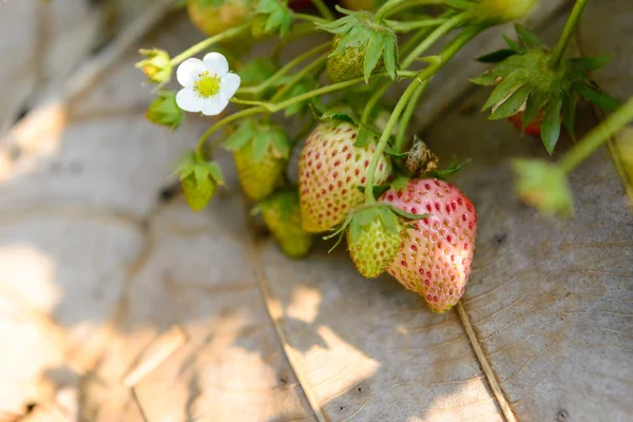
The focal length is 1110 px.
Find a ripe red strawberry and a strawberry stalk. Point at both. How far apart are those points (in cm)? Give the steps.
Ripe red strawberry: pixel (435, 241), depth ≈ 32.2 cm
Strawberry stalk: pixel (409, 95), depth ≈ 32.4 cm
Gap across the image ≈ 4.3 cm
Depth gap = 32.4 − 32.2 = 0.2 cm
Straight-line distance = √(gap across the image² + depth gap²) = √(4.3² + 0.2²) = 4.3 cm
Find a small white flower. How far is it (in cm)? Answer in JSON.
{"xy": [206, 84], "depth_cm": 33.1}
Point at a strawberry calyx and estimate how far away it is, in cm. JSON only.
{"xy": [540, 85], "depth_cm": 32.3}
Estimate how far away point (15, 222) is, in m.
0.391
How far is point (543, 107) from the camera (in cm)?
33.2
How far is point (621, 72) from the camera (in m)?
0.347
